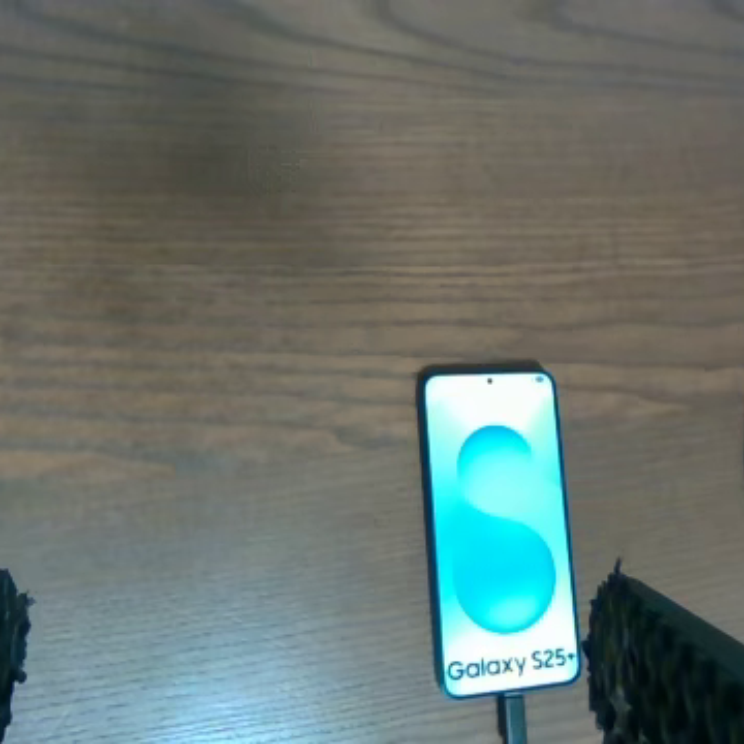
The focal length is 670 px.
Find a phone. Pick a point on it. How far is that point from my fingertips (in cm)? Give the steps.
Where the fingertips would meet: at (306, 610), depth ≈ 9.5 cm
Phone: at (488, 420), depth ≈ 33.9 cm
Ahead = object depth − fingertip depth = 33.9 − 9.5 = 24.4 cm
Right of the fingertips ≈ 9.0 cm
Down from the fingertips ≈ -1.0 cm
Straight-line distance = √(ahead² + right² + down²) = √(24.4² + 9.0² + (-1.0)²) = 26.0 cm
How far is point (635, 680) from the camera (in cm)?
8.3
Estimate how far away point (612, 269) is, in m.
0.382
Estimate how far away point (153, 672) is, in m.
0.294
